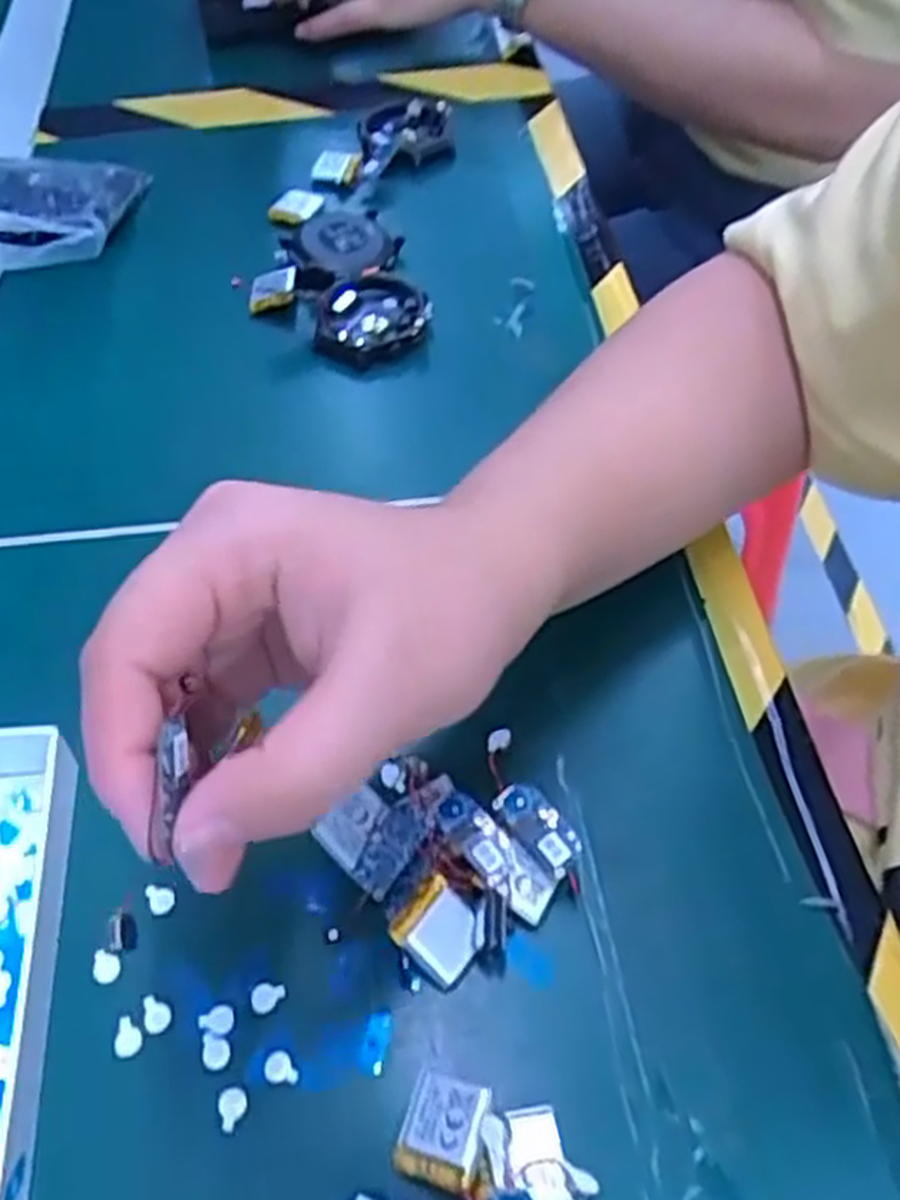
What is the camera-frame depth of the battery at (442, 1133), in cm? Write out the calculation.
Opposite edges: (462, 1079), (426, 1184)
Real size across the view ~ 2.7 cm
Size in the image = sqrt((462 - 426)**2 + (1184 - 1079)**2) = 111 px
Focal length ~ 980 px
Distance from the camera = focal length * real size / size in the image = 980 * 2.7 / 111 = 23.8 cm
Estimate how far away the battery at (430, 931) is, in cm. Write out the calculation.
Opposite edges: (406, 898), (470, 966)
Real size across the view ~ 2.6 cm
Size in the image = sqrt((470 - 406)**2 + (966 - 898)**2) = 93 px
Distance from the camera = focal length * real size / size in the image = 980 * 2.6 / 93 = 27.4 cm
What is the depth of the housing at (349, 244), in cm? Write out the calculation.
Opposite edges: (295, 243), (402, 243)
Real size across the view ~ 5.1 cm
Size in the image = 402 - 295 = 107 px
Distance from the camera = focal length * real size / size in the image = 980 * 5.1 / 107 = 46.7 cm
